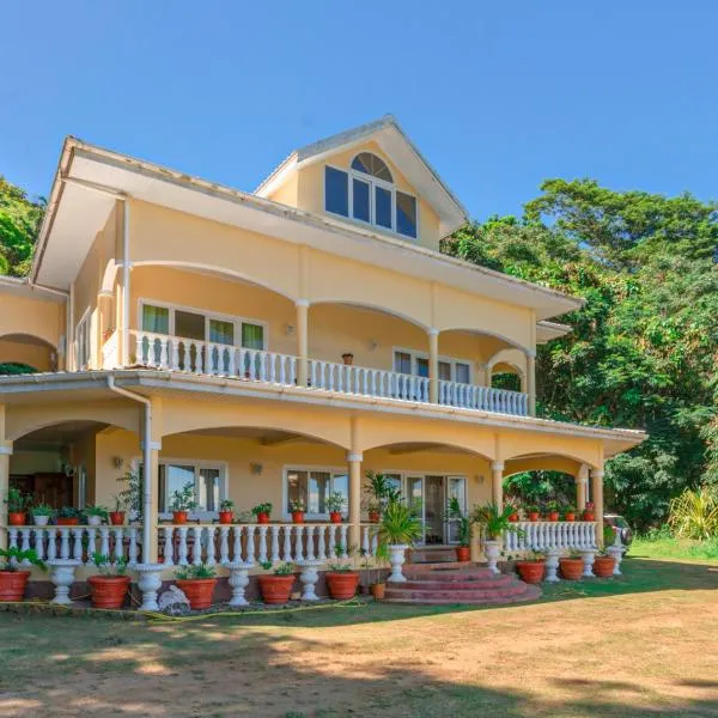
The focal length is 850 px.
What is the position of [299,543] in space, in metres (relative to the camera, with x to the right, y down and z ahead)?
(-1.05, 3.27, 15.03)

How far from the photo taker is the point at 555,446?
2025cm

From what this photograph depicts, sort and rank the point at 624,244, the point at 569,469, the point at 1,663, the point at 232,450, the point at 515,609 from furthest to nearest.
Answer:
1. the point at 624,244
2. the point at 569,469
3. the point at 232,450
4. the point at 515,609
5. the point at 1,663

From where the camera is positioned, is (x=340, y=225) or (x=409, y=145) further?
(x=409, y=145)

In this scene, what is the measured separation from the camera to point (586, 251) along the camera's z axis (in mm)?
46875

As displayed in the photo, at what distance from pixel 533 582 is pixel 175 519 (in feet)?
26.7

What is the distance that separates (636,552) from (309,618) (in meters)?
18.3

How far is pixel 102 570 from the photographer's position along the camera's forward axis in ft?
43.2

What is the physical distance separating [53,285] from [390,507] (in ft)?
31.2

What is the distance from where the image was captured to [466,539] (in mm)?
18453

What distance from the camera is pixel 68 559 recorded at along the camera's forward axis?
43.2ft

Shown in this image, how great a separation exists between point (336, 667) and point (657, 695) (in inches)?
128

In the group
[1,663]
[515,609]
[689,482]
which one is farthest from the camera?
[689,482]

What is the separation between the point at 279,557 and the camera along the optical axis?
15109 millimetres

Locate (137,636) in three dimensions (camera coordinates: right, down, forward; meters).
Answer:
(-2.82, 3.52, 10.80)

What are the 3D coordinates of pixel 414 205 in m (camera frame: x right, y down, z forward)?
(1.35, -3.73, 20.58)

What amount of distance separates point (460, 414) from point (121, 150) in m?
8.18

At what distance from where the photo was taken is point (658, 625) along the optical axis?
1249cm

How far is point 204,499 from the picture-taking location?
56.3 feet

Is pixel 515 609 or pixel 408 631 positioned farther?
pixel 515 609

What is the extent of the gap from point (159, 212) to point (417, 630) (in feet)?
26.7

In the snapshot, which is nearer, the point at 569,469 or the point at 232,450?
the point at 232,450

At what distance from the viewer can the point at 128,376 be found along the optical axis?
12492 mm
